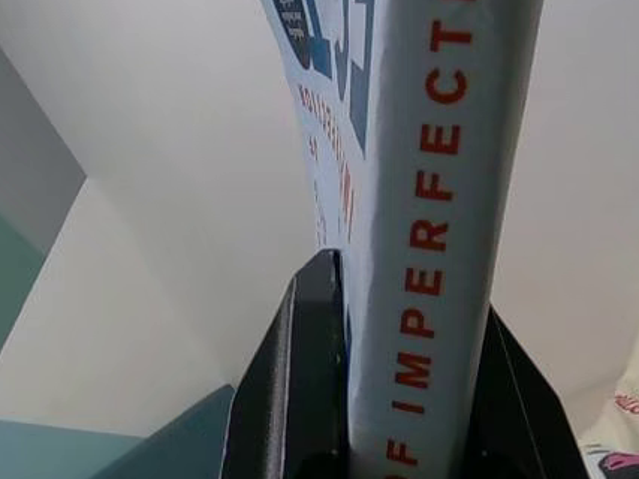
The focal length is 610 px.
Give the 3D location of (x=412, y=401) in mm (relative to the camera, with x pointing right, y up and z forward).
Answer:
(10, -17, 66)

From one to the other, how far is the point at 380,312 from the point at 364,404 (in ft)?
0.04

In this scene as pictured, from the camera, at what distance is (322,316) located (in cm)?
8.2

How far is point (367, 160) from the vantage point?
6.4 centimetres

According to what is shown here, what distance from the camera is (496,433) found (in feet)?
0.23

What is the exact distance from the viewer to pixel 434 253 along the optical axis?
0.06 meters

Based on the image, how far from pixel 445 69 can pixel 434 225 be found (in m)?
0.01

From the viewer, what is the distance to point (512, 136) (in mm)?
60

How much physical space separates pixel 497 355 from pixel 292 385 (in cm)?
2.8

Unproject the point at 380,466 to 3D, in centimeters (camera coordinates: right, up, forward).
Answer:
(0.7, -2.5, 6.9)

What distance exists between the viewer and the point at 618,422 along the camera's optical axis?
76.3cm

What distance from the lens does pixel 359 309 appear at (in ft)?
0.22

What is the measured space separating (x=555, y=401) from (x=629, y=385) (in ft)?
2.83

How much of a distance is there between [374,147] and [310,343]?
0.096 feet

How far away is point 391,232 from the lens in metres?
0.06

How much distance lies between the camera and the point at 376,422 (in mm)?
67

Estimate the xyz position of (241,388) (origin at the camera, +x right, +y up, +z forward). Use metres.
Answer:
(-0.010, -0.018, 0.077)
